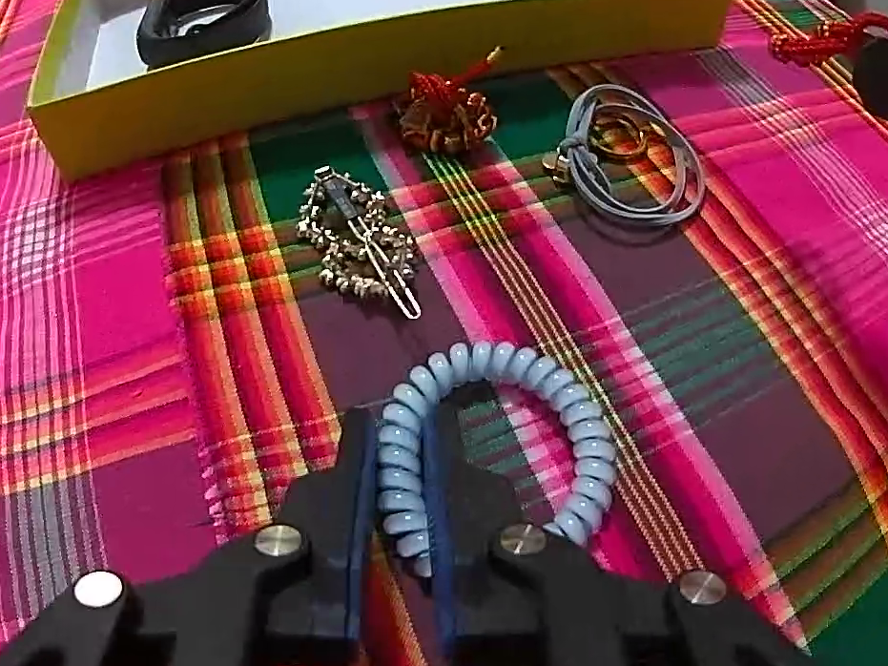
1. The yellow-sided tray located at (216, 124) is the target. Which way does the beaded hair clip have to move in the image to reach it, right or left?
left
2. In the robot's view, is the beaded hair clip narrower than 6 centimeters?
yep
3. Which way does the yellow-sided tray located at (216, 124) have to go in the picture to reach the plaid cloth located at (25, 382)? Up or down?
down
4. Vertically in the frame, which direction is the plaid cloth located at (25, 382) from the beaded hair clip: down or up?
down
5. Which way must the plaid cloth located at (25, 382) move to reach the beaded hair clip, left or right?
right
